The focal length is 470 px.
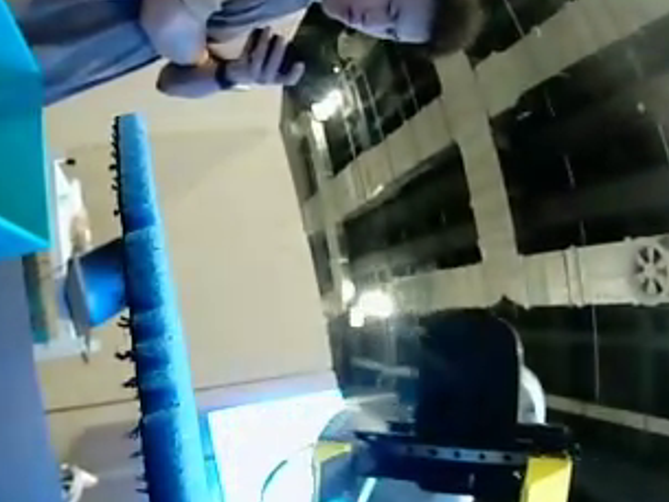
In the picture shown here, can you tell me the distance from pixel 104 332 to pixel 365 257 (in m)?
4.109

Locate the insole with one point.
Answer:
(167, 465)

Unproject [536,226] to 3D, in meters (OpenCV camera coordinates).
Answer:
(1.783, -0.296, 3.826)

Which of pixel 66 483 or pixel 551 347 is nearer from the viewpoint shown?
pixel 66 483

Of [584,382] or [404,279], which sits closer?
[584,382]

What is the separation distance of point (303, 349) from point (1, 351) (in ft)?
6.318

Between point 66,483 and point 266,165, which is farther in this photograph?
point 266,165

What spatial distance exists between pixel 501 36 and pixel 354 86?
84.18 inches

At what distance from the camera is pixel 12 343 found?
0.666m

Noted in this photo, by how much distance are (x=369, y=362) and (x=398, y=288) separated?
1154 millimetres

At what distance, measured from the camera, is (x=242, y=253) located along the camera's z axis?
8.178 feet

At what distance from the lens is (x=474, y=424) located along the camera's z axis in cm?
25.6

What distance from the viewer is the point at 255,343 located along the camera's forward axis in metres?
2.358

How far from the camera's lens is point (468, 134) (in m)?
4.289

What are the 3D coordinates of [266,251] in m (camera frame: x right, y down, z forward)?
(-0.372, 0.000, 2.551)

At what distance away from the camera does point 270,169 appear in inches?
107.79

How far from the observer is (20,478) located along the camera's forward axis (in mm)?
559

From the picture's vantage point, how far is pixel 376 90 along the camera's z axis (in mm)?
5151
